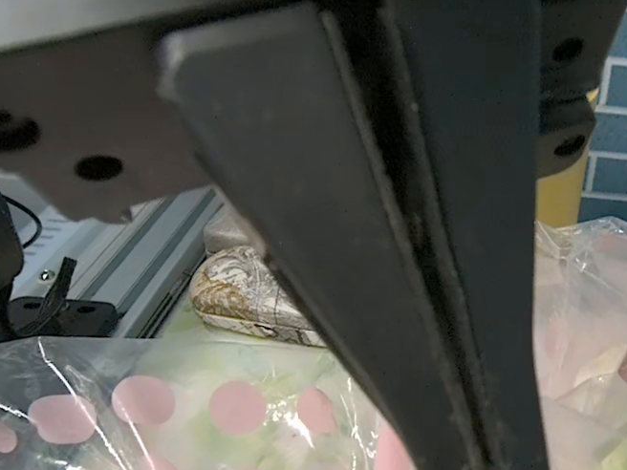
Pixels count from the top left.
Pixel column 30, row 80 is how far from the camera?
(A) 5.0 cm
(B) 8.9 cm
B
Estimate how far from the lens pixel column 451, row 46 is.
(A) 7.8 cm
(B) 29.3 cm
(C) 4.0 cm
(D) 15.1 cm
A
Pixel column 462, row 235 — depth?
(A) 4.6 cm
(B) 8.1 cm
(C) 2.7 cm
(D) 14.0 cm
B
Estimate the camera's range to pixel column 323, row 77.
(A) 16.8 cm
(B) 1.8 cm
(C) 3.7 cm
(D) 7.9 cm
D
